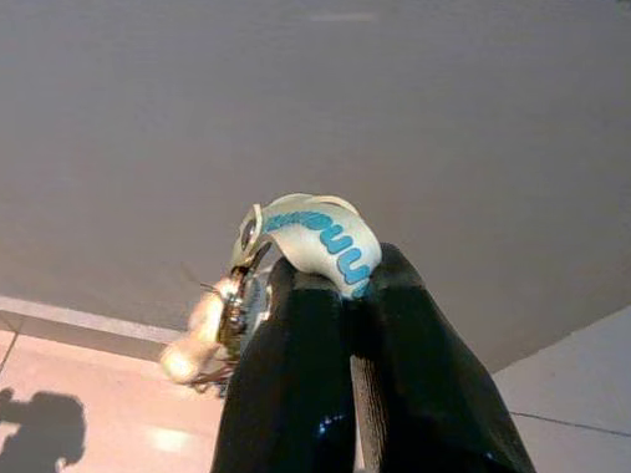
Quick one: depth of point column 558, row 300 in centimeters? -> About 42.4 cm from the camera.
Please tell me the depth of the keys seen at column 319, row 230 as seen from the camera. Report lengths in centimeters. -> About 8.3 cm from the camera.
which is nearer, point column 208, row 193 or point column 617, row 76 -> It's point column 617, row 76.
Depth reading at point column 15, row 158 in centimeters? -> It's about 35.8 cm away.
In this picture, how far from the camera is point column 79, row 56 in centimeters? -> I'd say 27.0 cm.
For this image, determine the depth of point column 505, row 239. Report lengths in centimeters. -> Somewhere near 36.1 cm.
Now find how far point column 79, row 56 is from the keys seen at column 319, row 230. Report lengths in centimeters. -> 24.8 cm
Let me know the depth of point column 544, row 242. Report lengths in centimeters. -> About 35.8 cm from the camera.
